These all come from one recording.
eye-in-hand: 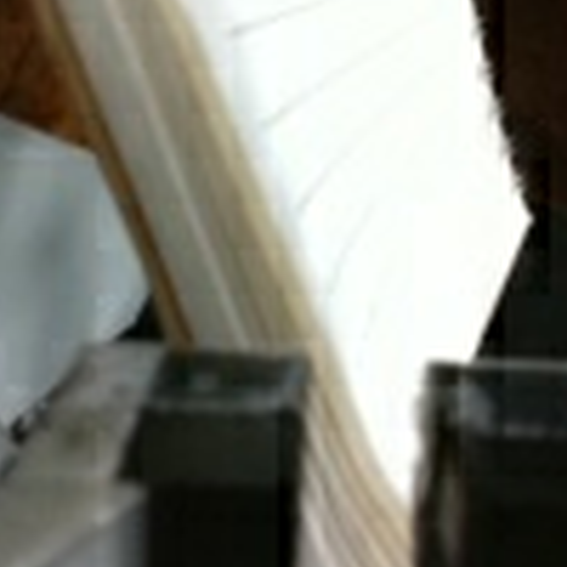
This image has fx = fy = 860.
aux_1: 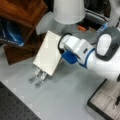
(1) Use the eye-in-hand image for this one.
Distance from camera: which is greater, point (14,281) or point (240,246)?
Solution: Point (14,281).
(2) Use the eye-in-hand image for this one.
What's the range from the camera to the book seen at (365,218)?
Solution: Approx. 10.1 centimeters.
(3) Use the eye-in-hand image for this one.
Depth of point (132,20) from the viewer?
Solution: Approx. 6.4 centimeters.
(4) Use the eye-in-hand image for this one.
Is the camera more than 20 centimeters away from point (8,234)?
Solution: Yes.
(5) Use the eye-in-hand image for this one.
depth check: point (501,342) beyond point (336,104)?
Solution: Yes.
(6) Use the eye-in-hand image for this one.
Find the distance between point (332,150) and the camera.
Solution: Approx. 9.5 centimeters.
